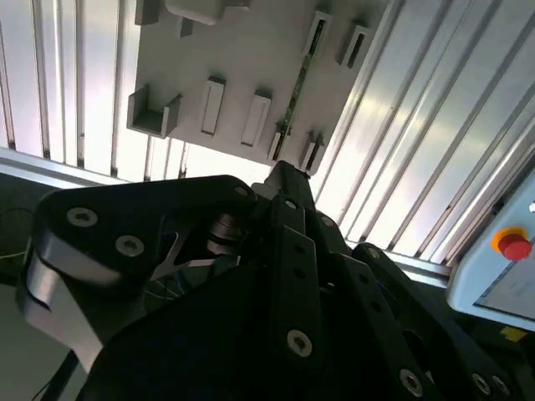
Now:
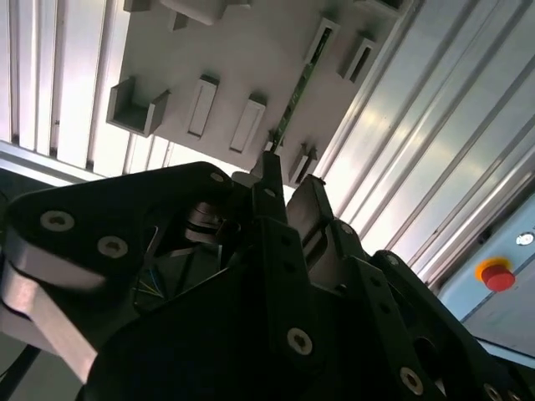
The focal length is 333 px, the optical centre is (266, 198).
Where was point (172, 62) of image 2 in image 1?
[181, 67]
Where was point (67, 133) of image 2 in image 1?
[91, 143]
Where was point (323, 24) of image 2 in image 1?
[317, 17]
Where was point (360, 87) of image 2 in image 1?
[358, 73]
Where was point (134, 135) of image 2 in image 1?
[152, 138]
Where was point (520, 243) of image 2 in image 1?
[533, 210]
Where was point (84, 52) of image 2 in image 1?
[102, 66]
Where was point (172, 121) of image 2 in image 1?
[186, 122]
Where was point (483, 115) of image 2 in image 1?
[482, 88]
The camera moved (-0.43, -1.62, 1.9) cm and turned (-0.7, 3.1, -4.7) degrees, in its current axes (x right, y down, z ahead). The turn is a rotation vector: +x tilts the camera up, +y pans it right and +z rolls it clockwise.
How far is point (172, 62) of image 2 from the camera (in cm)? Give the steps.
Match in image 1: (181, 67)
Lens distortion: small
Corrected for the turn = (181, 67) rotated by (0.7, -3.1, 4.7) degrees = (173, 53)
Parallax in y = 53 - 62 = -9 px, too small to triangulate
Depth ≈ 29.4 cm
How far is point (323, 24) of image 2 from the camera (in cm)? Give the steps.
Match in image 1: (317, 17)
Lens distortion: small
Corrected for the turn = (317, 17) rotated by (0.7, -3.1, 4.7) degrees = (314, 17)
Parallax in x = 314 - 323 = -9 px, too small to triangulate
Depth ≈ 25.4 cm
